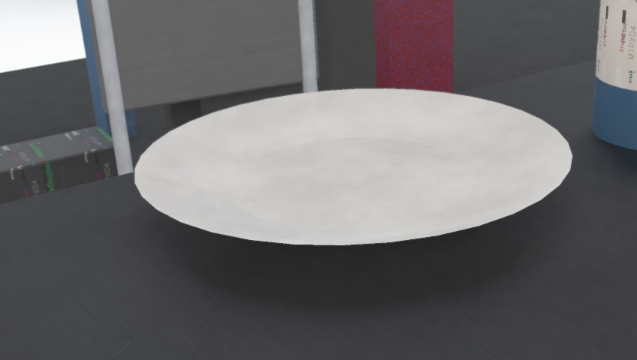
* **pixel (548, 330) ↔ the plate at (353, 166) distance (centimeters):** 21.1
* **camera-to-plate at (353, 166) distance (centimeters):** 55.2
* **closer to viewer pixel (217, 170) vs pixel (548, 330):** pixel (548, 330)
* **closer to camera (pixel (587, 98) vs pixel (158, 237)):** pixel (158, 237)
* **depth reading for pixel (155, 144) (centimeters):** 55.6
